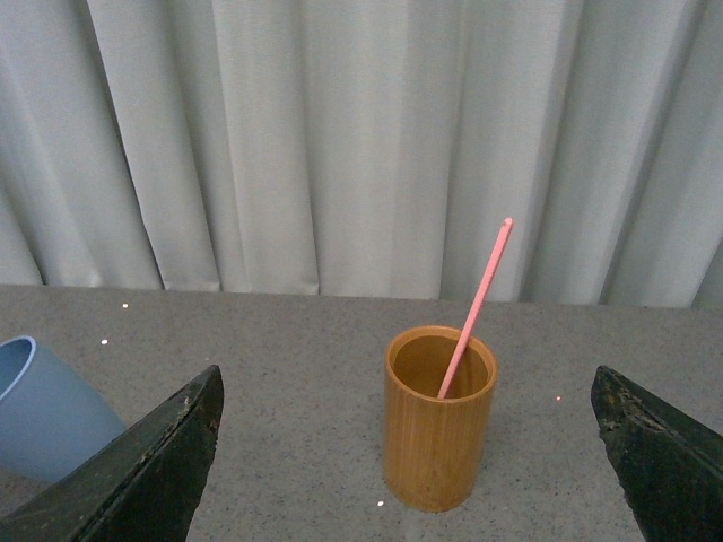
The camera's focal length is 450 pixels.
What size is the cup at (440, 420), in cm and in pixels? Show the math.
Real span ~ 14.7 cm
Edges: (439, 511), (442, 327)
Span in pixels = sqrt((442 - 439)**2 + (511 - 327)**2) = 184 px
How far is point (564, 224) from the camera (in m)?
0.610
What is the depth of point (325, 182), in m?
0.572
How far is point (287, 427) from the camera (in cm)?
43.5
